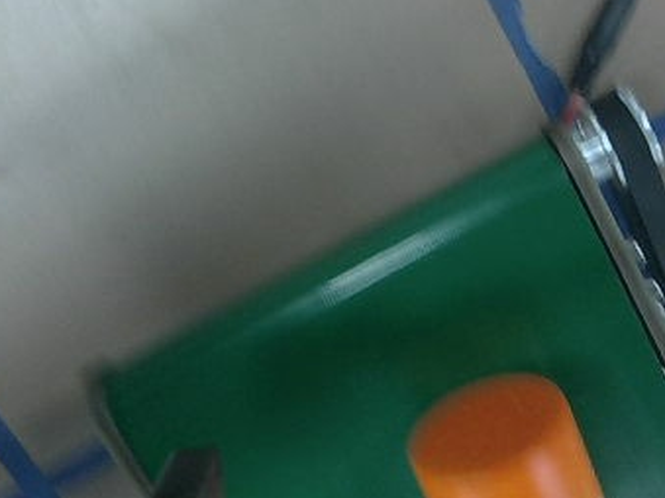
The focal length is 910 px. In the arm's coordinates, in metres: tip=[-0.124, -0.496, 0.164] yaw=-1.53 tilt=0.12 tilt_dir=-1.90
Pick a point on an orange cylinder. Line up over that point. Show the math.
Orange cylinder: pixel (501, 463)
Going straight down, the gripper lands at: (425, 281)
Offset right in the picture ≈ 0.015 m
Offset up in the picture ≈ -0.041 m
Picture right, in the arm's axes = (cos(yaw), sin(yaw)) = (cos(-1.53), sin(-1.53)) = (0.041, -0.999)
Picture up, in the arm's axes = (-sin(yaw), cos(yaw)) = (0.999, 0.041)
Move = offset right × picture right + offset up × picture up = 0.015 × (0.041, -0.999) + (-0.041) × (0.999, 0.041) = (-0.040, -0.017) m
New position = tip + move = (-0.124, -0.496) + (-0.040, -0.017) = (-0.164, -0.513) m
Length of the move = √((-0.040)² + (-0.017)²) = 0.043 m
Lined up before the move (within 0.02 m)? 0.043 ≥ 0.02, so no
